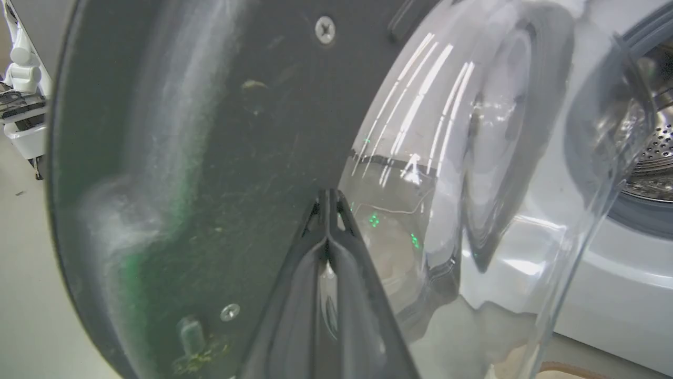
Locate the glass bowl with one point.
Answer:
(473, 158)

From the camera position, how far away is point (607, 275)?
39.9 centimetres

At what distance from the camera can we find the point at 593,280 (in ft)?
1.36

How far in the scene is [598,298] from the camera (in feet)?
1.40
